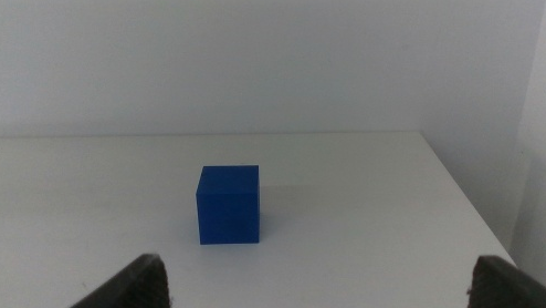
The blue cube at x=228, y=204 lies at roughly 408 mm from the camera.
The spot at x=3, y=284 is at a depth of 385 mm.
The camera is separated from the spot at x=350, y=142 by 632 mm.
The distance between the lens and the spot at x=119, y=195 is 510 mm.
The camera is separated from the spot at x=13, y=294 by 374 mm.
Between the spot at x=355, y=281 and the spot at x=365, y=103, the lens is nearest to the spot at x=355, y=281.
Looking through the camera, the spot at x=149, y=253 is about 419 mm away.
